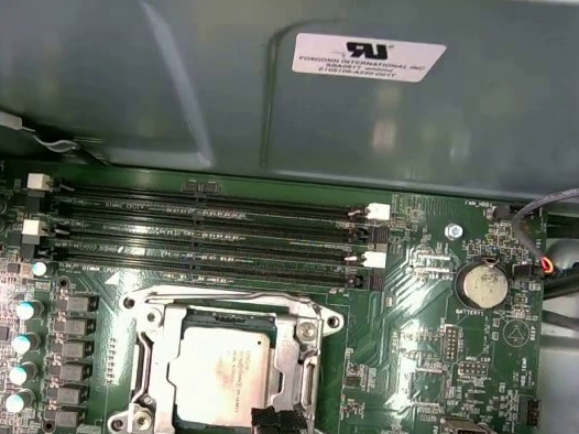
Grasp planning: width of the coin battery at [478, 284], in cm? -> 2.3 centimetres
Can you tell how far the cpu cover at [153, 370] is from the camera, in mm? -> 193 millimetres
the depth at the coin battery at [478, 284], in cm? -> 19.4 centimetres
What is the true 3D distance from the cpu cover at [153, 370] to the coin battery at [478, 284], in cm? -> 15.0 centimetres
